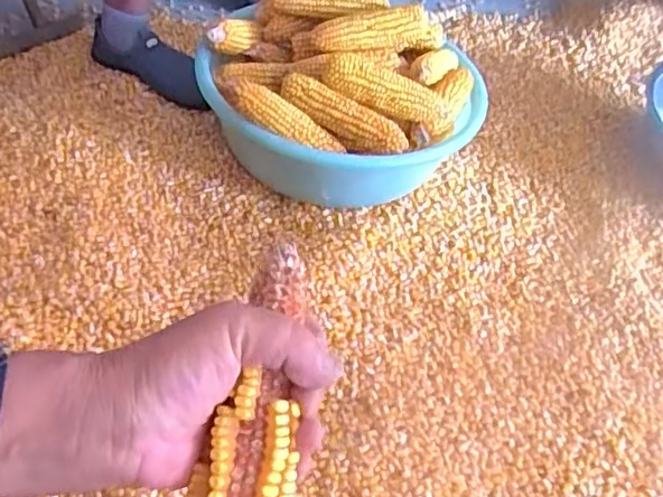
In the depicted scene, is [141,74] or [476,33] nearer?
[141,74]

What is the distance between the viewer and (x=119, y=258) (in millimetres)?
841

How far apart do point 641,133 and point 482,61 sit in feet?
1.147

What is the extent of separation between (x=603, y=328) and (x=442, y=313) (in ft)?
0.683

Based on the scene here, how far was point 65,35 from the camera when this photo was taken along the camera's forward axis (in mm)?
1327

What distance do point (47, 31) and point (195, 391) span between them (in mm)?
1325

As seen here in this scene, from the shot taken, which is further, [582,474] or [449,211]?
[449,211]

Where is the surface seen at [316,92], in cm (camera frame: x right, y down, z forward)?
(-2.0, -21.1, 85.0)

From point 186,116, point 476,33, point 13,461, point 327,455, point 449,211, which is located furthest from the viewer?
point 476,33

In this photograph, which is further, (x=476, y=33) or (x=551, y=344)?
(x=476, y=33)

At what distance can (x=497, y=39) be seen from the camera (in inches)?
53.36

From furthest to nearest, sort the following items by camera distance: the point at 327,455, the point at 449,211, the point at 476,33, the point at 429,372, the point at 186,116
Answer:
the point at 476,33 > the point at 186,116 > the point at 449,211 > the point at 429,372 > the point at 327,455

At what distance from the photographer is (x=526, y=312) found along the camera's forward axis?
0.849 m

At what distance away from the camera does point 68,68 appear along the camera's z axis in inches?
48.38

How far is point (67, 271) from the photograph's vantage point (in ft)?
2.675

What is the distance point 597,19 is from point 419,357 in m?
0.991

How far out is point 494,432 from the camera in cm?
71.2

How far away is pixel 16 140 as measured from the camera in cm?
99.2

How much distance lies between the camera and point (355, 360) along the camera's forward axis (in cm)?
75.5

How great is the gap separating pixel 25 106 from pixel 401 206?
2.198ft

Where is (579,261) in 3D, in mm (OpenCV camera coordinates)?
(358, 19, 908)

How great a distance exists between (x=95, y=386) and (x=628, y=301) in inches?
30.28

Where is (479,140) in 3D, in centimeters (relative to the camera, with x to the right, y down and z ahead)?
(26.3, -19.1, 111.4)
